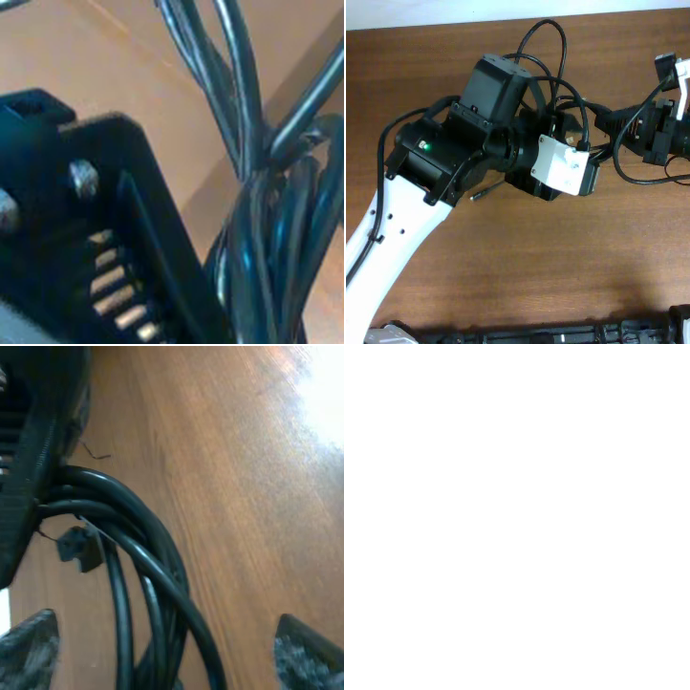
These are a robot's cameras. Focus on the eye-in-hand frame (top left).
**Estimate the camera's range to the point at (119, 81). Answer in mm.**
Somewhere near 974 mm.

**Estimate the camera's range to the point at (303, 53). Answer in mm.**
Somewhere near 1029 mm.

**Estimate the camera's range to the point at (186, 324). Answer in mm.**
Somewhere near 127 mm.

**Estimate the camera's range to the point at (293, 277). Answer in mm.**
Somewhere near 92 mm.

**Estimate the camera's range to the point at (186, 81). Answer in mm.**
Somewhere near 996 mm.

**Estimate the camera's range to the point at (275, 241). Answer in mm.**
Somewhere near 97 mm.

